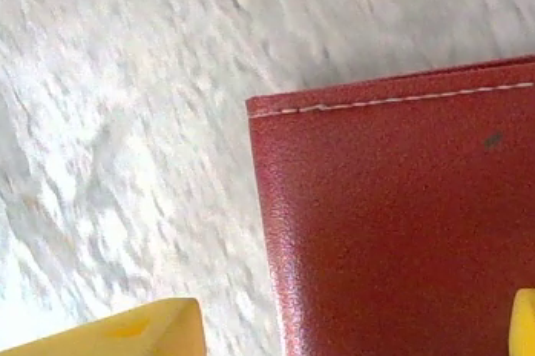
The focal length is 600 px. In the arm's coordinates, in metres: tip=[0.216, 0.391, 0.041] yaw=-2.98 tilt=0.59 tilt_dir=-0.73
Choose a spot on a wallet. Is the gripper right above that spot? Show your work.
Wallet: at (426, 195)
Going straight down, the gripper lands at: (379, 304)
Error right in the image: about 0.008 m
Error up in the image: about 0.019 m
Image right, in the arm's axes = (cos(yaw), sin(yaw)) = (cos(-2.98), sin(-2.98)) = (-0.987, -0.161)
Image up, in the arm's axes = (-sin(yaw), cos(yaw)) = (0.161, -0.987)
Move = error right * image right + error up * image up = 0.008 * (-0.987, -0.161) + 0.019 * (0.161, -0.987) = (-0.005, -0.020) m
New position = tip + move = (0.216, 0.391) + (-0.005, -0.020) = (0.211, 0.371) m
Distance to move = sqrt((-0.005)^2 + (-0.020)^2) = 0.021 m
Lined up (within 0.02 m)? 0.021 >= 0.02, so no
